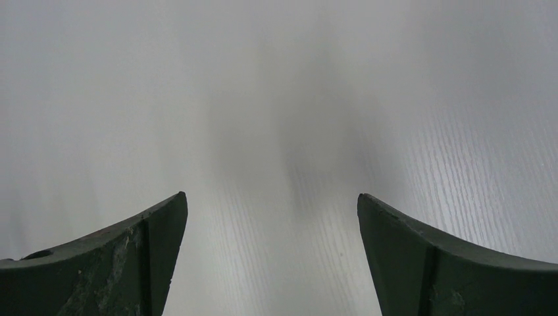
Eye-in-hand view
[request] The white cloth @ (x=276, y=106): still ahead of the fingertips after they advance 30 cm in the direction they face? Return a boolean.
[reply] false
